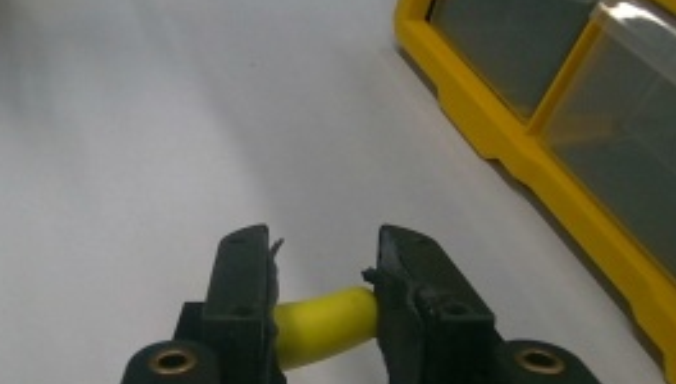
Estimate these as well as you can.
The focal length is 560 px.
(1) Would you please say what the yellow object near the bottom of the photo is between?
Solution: It is between the two dark jaws of the gripper.
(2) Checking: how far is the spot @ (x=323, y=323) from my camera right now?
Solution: 0.087 m
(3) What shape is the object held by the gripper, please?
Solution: Roughly cylindrical, slightly curved
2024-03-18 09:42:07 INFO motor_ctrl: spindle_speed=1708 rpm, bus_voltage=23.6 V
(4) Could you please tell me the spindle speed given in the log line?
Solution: 1708 rpm
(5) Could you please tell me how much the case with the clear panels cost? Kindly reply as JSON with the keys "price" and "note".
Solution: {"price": null, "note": "The photo doesn't show what the case cost, so I can't tell."}
